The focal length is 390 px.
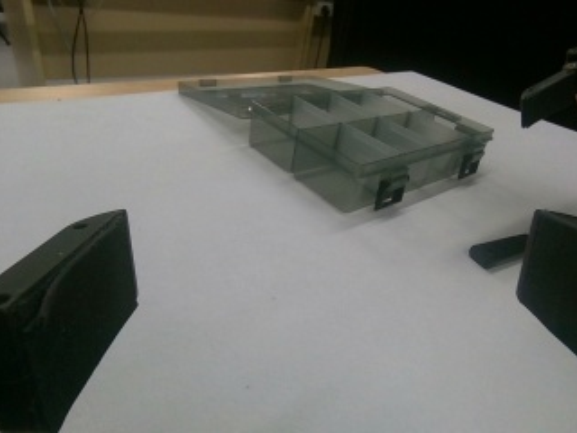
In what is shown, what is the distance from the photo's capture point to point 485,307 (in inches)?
9.05

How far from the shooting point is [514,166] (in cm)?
41.3

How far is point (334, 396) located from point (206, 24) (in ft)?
5.486

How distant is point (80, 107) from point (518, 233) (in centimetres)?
40.4

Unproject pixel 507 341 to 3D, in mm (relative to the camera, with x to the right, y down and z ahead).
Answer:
(118, 67, 211)

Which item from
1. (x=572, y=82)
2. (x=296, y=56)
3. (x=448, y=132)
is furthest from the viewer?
(x=296, y=56)

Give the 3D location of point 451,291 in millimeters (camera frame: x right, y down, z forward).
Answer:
(99, 45, 237)

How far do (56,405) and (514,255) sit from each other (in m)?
0.281

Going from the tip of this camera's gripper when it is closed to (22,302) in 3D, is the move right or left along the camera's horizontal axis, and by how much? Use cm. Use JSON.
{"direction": "left", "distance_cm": 4.7}

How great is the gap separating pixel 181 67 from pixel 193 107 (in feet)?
4.387

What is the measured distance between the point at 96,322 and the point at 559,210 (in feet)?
1.275

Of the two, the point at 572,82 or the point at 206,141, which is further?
the point at 206,141

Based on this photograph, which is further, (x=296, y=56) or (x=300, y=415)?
(x=296, y=56)

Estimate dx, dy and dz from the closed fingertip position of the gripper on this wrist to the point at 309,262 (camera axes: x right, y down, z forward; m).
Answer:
(0.004, 0.022, 0.126)

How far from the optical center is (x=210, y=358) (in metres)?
0.175

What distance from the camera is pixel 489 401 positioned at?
7.03 inches

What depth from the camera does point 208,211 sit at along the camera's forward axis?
0.265 metres

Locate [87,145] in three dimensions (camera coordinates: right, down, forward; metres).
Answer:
(-0.164, -0.058, 0.315)

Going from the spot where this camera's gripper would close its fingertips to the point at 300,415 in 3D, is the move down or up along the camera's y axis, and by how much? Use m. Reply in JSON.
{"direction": "down", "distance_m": 0.075}

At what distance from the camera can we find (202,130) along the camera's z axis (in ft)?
1.208

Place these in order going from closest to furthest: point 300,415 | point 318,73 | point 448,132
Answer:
point 300,415 → point 448,132 → point 318,73

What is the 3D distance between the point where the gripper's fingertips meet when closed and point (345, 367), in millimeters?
95

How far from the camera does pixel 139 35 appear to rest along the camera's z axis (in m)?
1.445

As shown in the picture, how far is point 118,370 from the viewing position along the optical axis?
16.2 cm

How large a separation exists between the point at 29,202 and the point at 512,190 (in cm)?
39.4

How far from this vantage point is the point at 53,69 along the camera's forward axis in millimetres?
1361

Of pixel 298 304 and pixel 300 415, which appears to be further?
pixel 298 304
